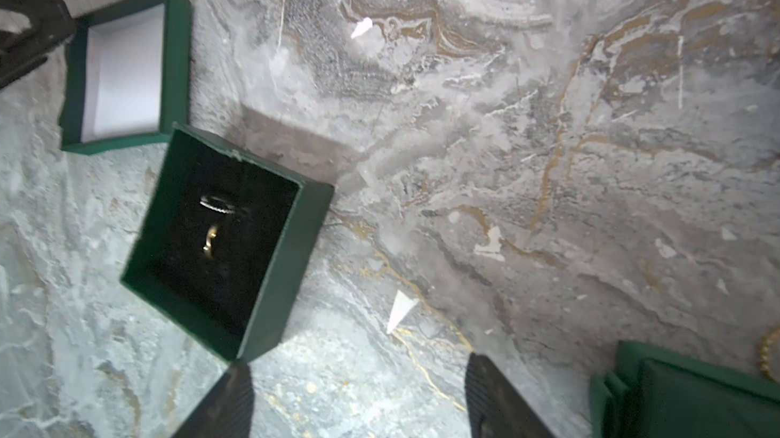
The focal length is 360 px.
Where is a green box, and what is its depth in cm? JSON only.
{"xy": [226, 297], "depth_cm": 17.7}
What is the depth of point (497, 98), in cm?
16.1
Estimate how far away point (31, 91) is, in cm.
27.8
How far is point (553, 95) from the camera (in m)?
0.154
